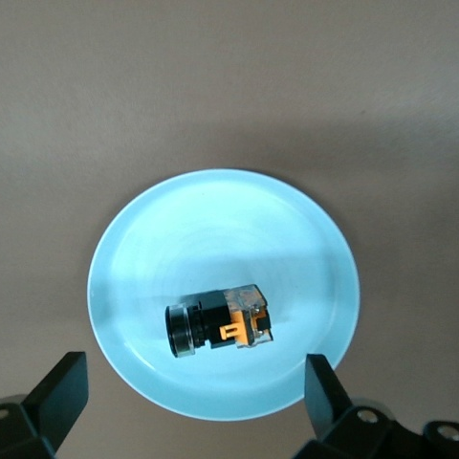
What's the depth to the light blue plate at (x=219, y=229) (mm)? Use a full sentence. The distance from the camera to the light blue plate is 254mm.
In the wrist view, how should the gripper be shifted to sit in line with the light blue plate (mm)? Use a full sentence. To aim the arm at the light blue plate, jog it 10mm right and 57mm up.
